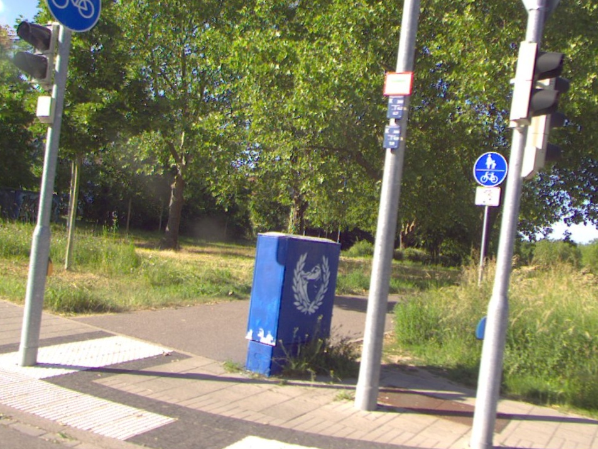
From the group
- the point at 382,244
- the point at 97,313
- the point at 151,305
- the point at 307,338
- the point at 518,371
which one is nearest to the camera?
the point at 382,244

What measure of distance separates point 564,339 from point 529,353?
507 mm

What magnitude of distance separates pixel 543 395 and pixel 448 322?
7.06ft

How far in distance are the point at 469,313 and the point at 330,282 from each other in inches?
106

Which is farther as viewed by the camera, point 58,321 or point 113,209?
point 113,209

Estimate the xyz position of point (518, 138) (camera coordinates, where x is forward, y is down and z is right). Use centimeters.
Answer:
(492, -65, 172)

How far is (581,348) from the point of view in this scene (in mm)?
7502

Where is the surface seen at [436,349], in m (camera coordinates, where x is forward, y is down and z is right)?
(8.56, 1.66, 1.88)

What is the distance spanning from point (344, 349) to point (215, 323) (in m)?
2.43

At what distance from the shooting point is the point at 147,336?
7556 mm

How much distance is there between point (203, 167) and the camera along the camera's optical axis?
17.1m

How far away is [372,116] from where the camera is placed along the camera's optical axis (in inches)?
561

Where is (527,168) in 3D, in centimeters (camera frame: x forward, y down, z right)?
(485, -41, 176)

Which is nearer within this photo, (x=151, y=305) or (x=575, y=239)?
(x=151, y=305)

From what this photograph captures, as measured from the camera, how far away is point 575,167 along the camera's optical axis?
2215cm

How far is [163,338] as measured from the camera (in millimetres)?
7537

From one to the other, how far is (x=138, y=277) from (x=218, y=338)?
5400 mm

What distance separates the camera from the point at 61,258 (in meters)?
13.4

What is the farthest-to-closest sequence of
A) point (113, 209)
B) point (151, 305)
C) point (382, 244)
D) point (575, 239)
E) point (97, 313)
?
1. point (113, 209)
2. point (575, 239)
3. point (151, 305)
4. point (97, 313)
5. point (382, 244)

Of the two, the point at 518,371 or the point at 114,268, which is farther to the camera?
the point at 114,268

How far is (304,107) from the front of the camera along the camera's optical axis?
13.8 meters

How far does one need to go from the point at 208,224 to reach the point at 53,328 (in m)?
44.4

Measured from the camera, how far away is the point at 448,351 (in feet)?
27.0
